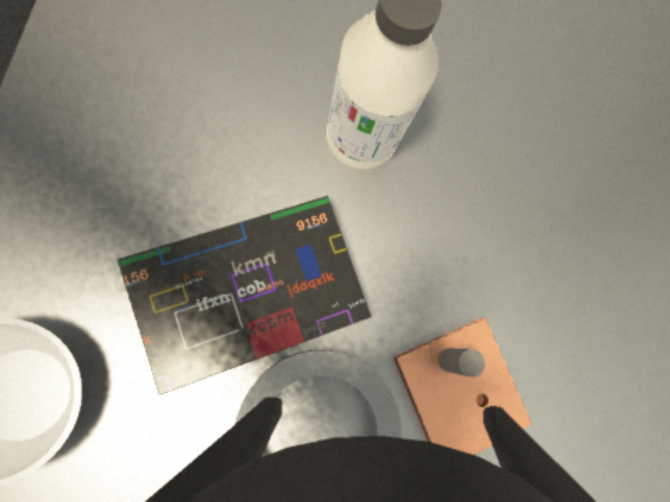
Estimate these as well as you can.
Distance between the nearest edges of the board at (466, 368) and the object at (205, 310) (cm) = 3
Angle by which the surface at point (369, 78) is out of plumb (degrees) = 26
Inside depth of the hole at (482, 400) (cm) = 1
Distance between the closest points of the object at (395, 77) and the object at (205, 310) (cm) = 4
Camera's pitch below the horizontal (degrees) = 79
